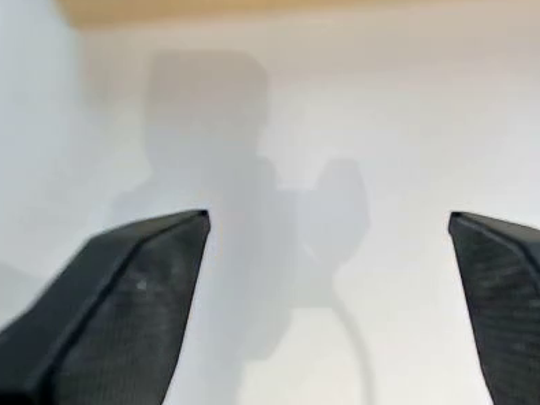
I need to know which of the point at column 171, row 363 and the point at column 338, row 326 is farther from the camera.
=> point at column 338, row 326
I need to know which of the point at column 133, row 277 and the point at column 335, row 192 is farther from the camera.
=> point at column 335, row 192
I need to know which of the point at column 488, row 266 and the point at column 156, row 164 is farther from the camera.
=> point at column 156, row 164
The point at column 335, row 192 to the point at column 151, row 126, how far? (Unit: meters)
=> 0.073
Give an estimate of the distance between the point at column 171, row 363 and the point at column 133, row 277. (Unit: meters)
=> 0.025
